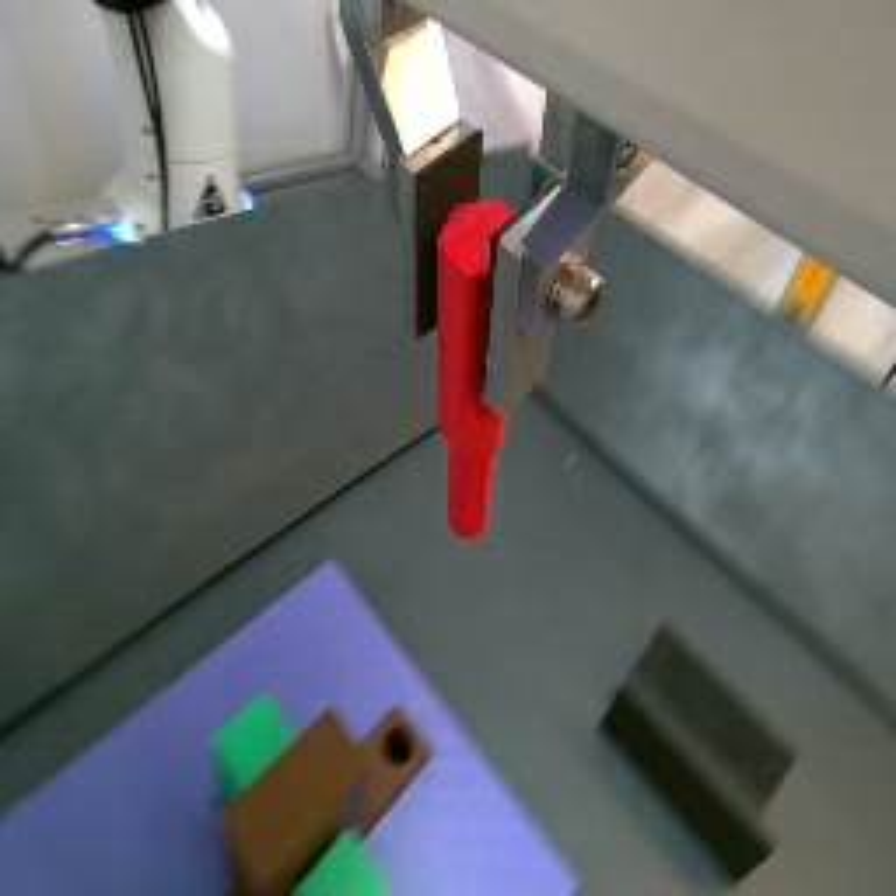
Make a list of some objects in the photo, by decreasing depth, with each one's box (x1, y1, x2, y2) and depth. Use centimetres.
- brown block with hole: [357, 710, 430, 836]; 34.8 cm
- purple board: [0, 564, 578, 896]; 29.4 cm
- green block: [210, 693, 294, 802]; 27.3 cm
- brown block with hole: [224, 710, 368, 896]; 23.8 cm

